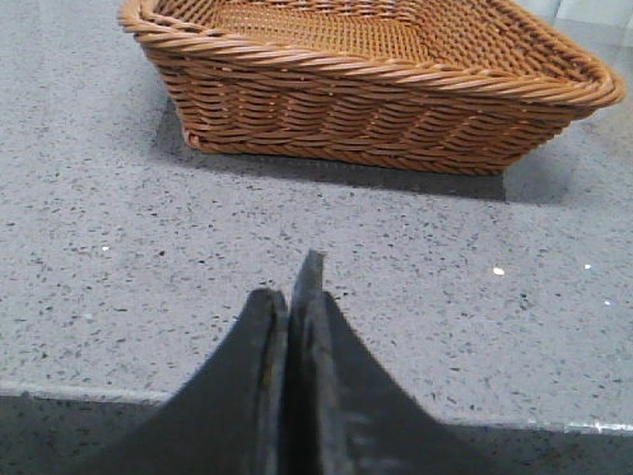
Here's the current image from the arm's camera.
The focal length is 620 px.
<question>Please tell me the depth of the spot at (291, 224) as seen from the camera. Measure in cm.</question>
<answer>27.2</answer>
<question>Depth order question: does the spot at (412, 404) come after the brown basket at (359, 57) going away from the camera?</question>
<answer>nope</answer>
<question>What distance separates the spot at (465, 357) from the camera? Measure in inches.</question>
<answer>8.6</answer>
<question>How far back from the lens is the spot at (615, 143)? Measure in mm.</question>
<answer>421</answer>
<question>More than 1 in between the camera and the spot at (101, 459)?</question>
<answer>yep</answer>
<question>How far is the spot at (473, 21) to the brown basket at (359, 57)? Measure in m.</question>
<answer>0.229</answer>
